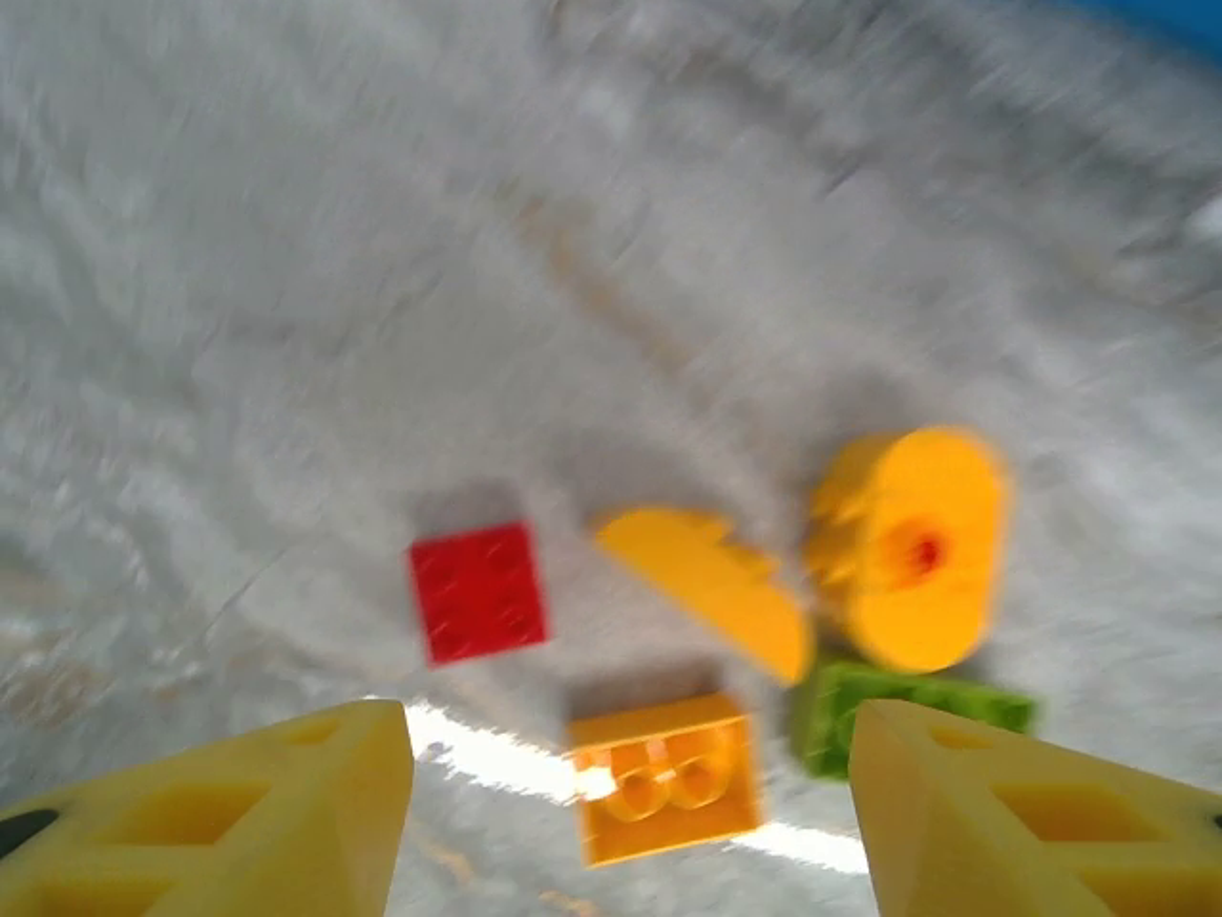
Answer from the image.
**Which is it in the photo: is the studs-up lime brick @ (x=837, y=686) to the left or to the right of the small red plastic brick @ (x=478, y=587)?**
Right

**With an aperture of 10 millimetres, is the gripper too narrow for the small red plastic brick @ (x=478, y=587)? (yes/no)**
Yes

